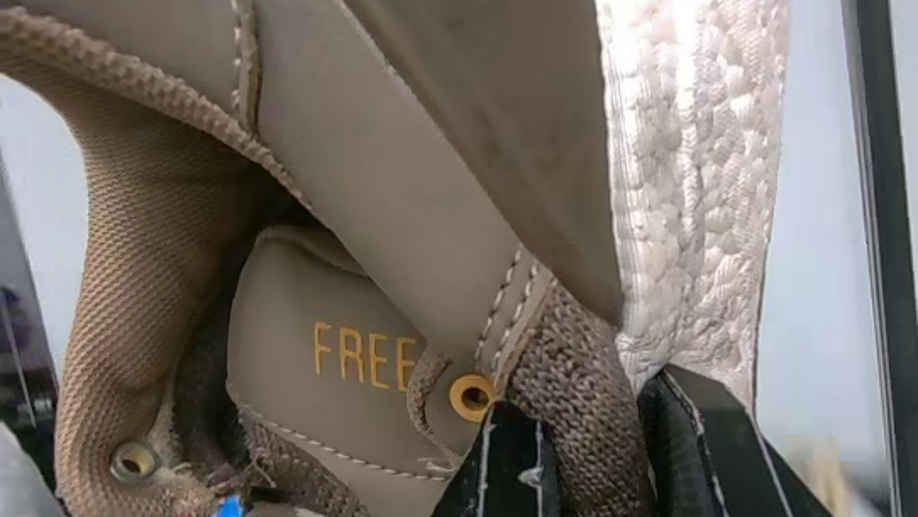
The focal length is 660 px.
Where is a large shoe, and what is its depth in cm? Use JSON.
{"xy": [336, 121], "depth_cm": 7.4}
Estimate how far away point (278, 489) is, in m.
0.125
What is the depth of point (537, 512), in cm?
6.8
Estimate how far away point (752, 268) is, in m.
0.105
